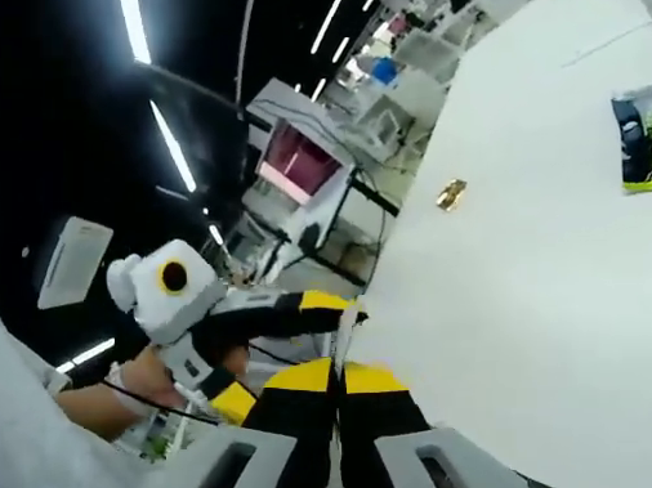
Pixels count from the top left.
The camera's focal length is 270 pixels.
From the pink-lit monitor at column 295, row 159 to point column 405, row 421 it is 0.78 m.
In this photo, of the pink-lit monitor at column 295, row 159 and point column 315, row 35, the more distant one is point column 315, row 35.
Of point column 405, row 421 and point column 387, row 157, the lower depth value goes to point column 405, row 421.
